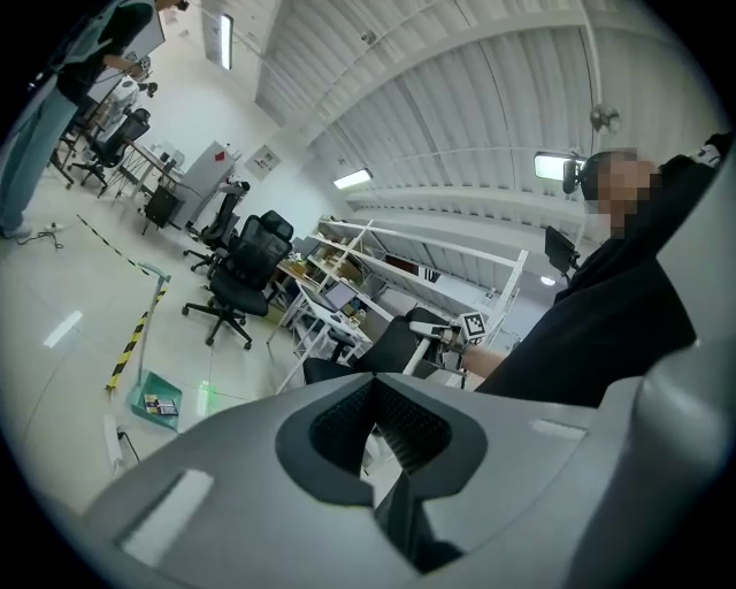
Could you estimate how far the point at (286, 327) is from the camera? Around 247 centimetres.
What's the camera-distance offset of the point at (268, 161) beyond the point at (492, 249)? Just about 68 centimetres.
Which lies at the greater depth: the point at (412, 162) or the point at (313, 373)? The point at (412, 162) is further away.
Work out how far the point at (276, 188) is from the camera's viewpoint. The camera is 304 centimetres from the point at (276, 188).
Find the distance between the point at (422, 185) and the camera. I'd say 251 centimetres.
